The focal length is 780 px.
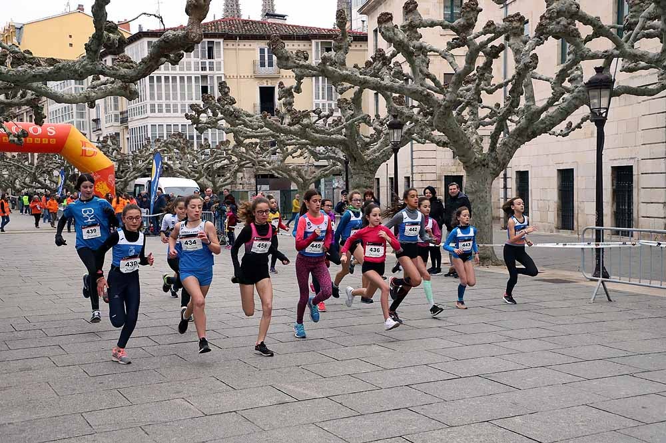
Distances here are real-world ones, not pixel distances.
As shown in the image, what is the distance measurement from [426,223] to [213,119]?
15.5 meters

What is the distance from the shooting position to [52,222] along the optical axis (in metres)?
38.8

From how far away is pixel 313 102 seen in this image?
194 feet

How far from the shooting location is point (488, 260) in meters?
16.7

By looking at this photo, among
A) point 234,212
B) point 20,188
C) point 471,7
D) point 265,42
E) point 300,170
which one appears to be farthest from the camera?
point 20,188

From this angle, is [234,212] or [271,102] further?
[271,102]

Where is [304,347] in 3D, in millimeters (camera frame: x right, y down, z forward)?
(-302, 1310, 8102)

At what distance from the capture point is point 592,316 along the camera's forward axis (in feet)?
32.6

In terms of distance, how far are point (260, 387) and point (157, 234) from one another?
80.3ft

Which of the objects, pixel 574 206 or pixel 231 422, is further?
pixel 574 206

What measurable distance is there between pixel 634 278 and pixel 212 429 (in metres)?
10.4

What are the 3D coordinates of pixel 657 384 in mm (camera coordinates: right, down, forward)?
(2672, 1346, 6418)

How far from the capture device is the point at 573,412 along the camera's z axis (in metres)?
5.63

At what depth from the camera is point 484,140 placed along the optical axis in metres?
37.9

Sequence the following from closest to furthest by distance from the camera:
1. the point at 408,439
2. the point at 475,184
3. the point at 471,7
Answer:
the point at 408,439 → the point at 471,7 → the point at 475,184

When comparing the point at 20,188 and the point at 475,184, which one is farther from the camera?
the point at 20,188

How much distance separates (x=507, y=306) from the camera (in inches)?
428

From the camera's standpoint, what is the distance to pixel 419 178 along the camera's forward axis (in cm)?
3972

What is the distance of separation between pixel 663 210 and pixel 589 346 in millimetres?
14926

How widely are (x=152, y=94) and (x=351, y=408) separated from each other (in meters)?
54.4

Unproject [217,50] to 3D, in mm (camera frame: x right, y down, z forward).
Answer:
(-8695, -12880, 58562)

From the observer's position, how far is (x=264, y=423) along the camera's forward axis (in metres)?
5.44

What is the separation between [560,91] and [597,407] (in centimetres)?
1025
